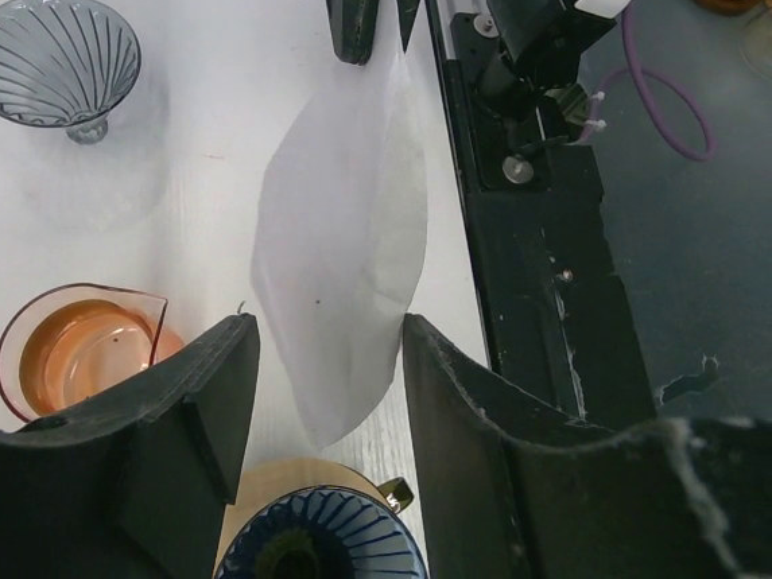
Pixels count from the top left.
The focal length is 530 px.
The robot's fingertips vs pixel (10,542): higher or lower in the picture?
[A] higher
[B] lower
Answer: A
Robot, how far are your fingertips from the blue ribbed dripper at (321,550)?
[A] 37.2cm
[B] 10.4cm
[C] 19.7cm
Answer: C
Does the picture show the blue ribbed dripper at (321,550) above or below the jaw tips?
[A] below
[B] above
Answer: A
